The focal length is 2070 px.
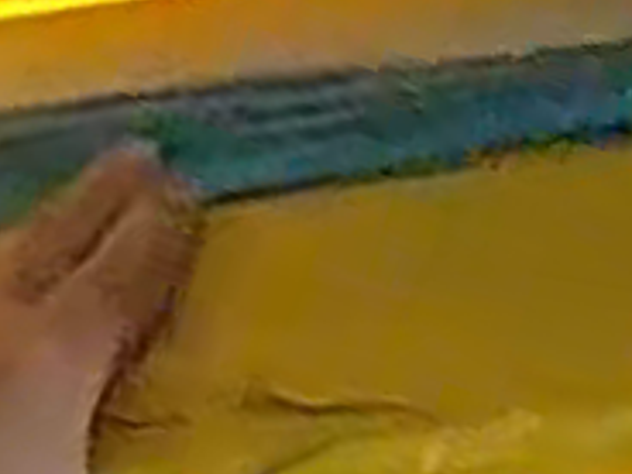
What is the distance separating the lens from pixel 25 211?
51.2 cm

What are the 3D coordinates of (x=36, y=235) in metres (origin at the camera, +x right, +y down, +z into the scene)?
(-0.065, -0.001, 0.499)

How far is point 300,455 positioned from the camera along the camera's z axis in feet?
1.506

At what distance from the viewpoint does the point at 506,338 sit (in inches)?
18.56

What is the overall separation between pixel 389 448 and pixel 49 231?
101 mm

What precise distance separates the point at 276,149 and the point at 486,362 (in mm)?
89

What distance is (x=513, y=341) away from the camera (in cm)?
47.0

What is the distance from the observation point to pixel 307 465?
1.503 feet

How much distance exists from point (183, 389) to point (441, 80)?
4.79 inches

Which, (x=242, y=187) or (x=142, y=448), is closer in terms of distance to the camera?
(x=142, y=448)

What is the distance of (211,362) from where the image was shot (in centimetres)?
46.8

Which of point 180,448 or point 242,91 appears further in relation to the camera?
point 242,91

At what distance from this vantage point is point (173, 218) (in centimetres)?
50.2

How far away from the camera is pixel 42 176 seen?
0.525 meters

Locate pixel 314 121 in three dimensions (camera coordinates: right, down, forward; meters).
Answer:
(0.000, -0.029, 0.531)

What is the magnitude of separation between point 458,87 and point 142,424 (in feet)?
0.432

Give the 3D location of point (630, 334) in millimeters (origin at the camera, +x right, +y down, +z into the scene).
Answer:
(72, 23, 471)

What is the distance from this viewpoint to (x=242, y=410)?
462mm

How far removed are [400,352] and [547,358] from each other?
0.033 metres
